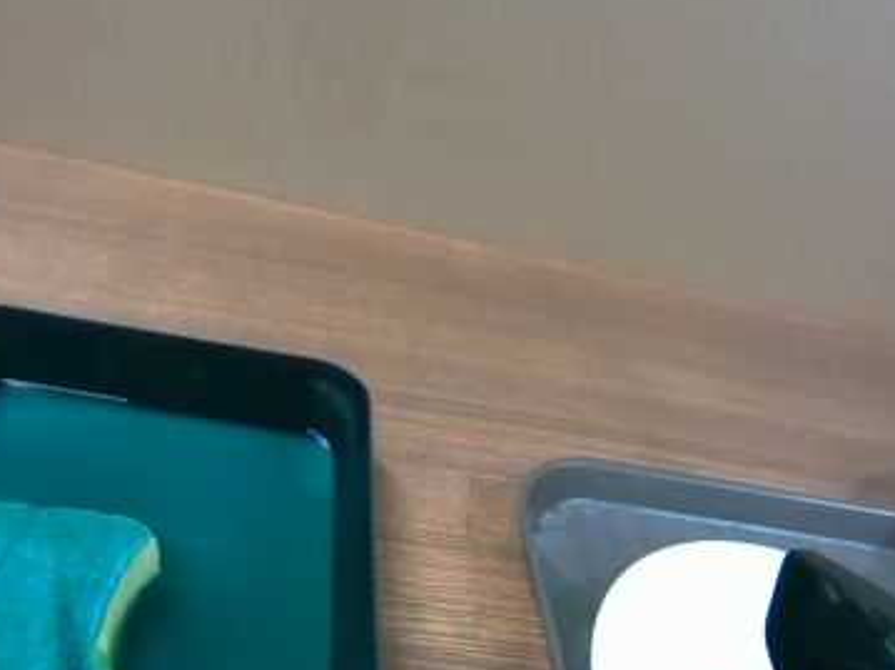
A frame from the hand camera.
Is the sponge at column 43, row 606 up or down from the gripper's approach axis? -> Shift down.
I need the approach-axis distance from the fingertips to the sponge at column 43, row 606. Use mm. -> The sponge at column 43, row 606 is 104 mm ahead.
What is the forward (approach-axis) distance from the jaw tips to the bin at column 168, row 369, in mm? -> 237 mm ahead.
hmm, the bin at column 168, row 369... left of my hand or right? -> Left, I think.
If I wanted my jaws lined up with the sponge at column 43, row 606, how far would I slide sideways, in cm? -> 9.5 cm to the left, roughly.
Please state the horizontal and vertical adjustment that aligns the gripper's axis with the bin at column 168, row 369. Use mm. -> The gripper should go 87 mm to the left and 108 mm down.
